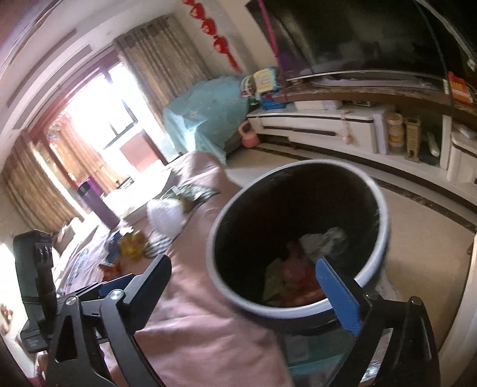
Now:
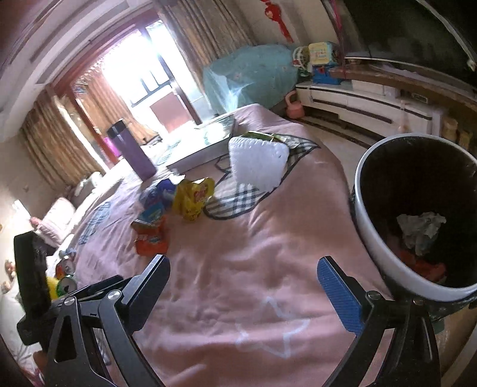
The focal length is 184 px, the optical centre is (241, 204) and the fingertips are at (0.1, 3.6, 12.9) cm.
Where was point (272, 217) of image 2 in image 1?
[174, 255]
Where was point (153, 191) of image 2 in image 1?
[111, 241]
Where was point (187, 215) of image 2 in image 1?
[131, 257]
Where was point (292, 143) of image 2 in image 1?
[199, 193]
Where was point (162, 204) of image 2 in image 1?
[117, 250]
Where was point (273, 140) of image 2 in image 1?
[177, 197]
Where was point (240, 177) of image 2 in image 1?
[157, 229]
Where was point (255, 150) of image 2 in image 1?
[160, 210]
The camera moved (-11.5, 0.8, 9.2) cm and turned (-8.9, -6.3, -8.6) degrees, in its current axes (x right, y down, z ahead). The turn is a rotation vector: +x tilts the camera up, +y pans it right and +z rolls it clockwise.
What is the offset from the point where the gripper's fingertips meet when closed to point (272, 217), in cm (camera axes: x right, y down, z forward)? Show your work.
Same point in image 1: (174, 255)
Lens distortion: too large to triangulate
Depth by eye ≈ 19.6 cm
Right of the camera = (x − centre x) × depth ÷ focal length = (272 − 241) × 19.6 ÷ 184 = 3.3 cm
Down from the camera = (y − centre y) × depth ÷ focal length = (217 − 204) × 19.6 ÷ 184 = 1.4 cm
Offset = (right, down, depth) − fingertips = (3.3, 1.4, 19.6) − (0.1, 3.6, 12.9) = (3.2, -2.2, 6.7) cm
Would the fingertips close on that exact spot? no
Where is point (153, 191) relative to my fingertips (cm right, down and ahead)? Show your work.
Same point in image 1: (111, 241)
Lens distortion: too large to triangulate
Depth by eye ≈ 28.2 cm
Right of the camera ≈ -14.9 cm
Down from the camera ≈ -2.1 cm
Offset = (right, down, depth) − fingertips = (-14.9, -2.1, 28.2) − (0.1, 3.6, 12.9) = (-15.0, -5.7, 15.3) cm
Would the fingertips close on that exact spot? no
